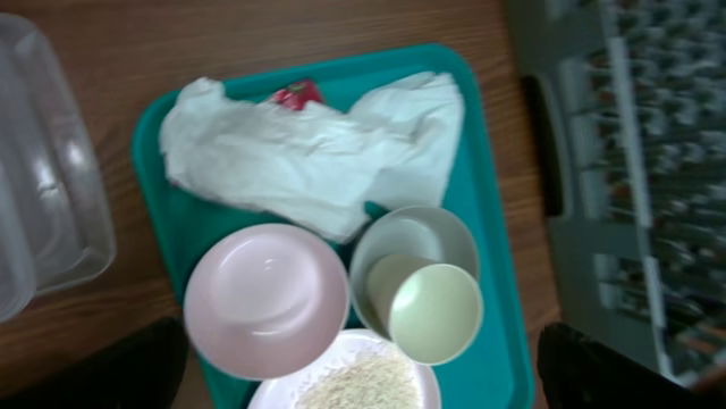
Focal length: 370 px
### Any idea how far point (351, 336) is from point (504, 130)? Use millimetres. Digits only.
260

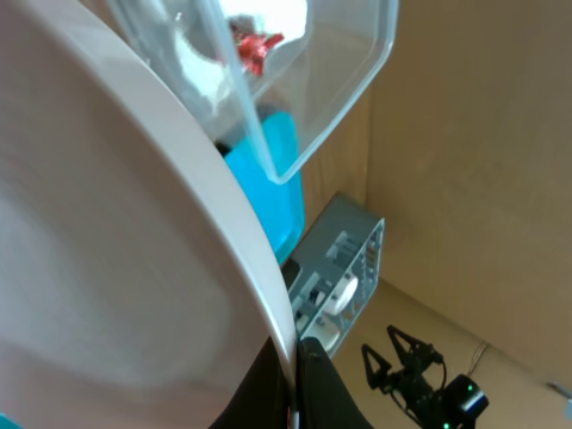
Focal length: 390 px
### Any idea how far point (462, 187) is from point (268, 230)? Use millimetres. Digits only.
377

